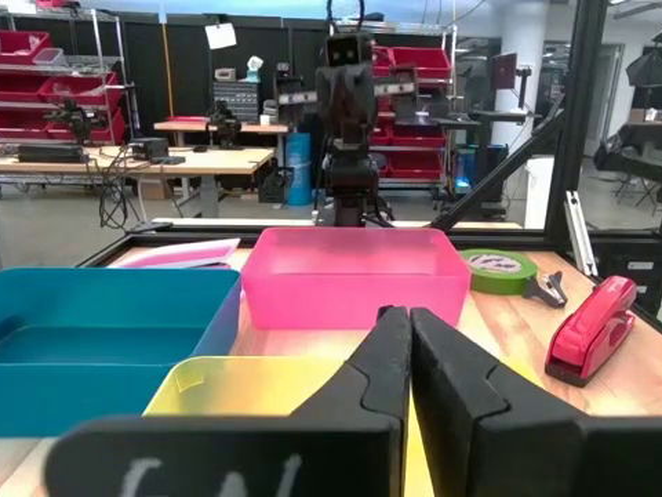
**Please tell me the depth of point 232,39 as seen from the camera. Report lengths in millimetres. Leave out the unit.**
4331

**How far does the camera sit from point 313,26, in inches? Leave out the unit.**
174.3

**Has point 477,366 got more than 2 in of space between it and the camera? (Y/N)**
Y

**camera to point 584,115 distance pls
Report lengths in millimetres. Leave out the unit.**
672

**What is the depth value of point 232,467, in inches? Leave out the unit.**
1.4

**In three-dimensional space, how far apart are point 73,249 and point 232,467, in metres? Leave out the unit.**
3.488

